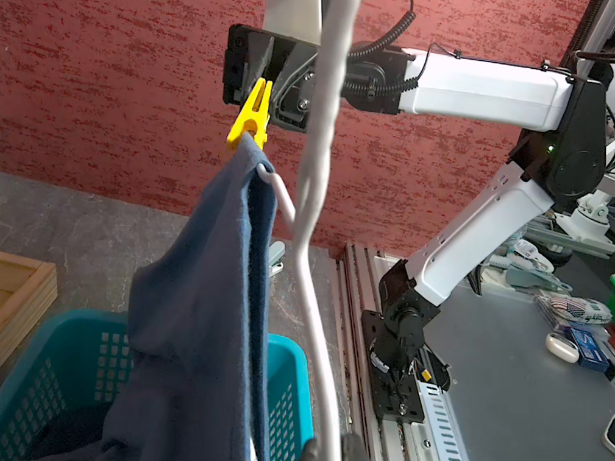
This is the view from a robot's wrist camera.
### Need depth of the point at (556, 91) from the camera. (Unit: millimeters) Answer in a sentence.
From the viewpoint of this photo, the point at (556, 91) is 421 millimeters away.

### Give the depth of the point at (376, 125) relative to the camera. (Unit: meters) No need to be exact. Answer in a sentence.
Seen from the camera, the point at (376, 125) lies at a depth of 0.79 meters.

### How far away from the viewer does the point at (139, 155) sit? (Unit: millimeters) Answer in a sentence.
From the lens, the point at (139, 155) is about 823 millimeters away.

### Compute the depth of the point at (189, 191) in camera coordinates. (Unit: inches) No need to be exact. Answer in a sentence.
In this image, the depth of the point at (189, 191) is roughly 34 inches.

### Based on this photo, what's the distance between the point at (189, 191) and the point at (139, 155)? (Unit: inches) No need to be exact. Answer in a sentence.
The vector from the point at (189, 191) to the point at (139, 155) has a length of 4 inches.

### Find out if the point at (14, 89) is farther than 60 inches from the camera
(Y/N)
N.

